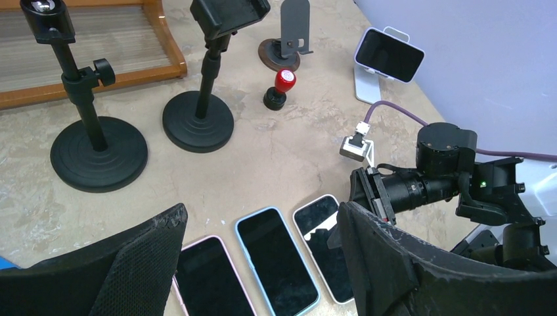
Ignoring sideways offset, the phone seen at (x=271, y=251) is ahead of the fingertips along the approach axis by 9 cm.
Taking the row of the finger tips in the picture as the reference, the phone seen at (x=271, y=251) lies below it.
